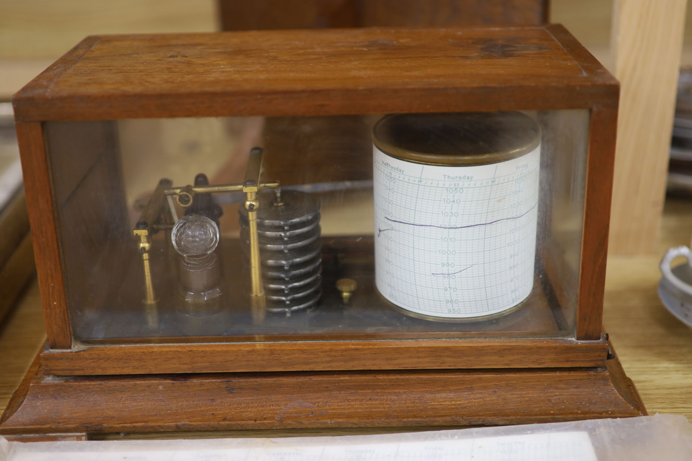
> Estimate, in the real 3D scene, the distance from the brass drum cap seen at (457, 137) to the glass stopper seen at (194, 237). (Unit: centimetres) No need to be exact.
16 centimetres.
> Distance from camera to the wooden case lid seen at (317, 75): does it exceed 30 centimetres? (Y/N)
Y.
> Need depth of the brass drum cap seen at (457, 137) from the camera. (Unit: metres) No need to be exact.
0.62 metres.
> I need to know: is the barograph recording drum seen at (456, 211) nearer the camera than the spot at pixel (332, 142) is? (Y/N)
Y.
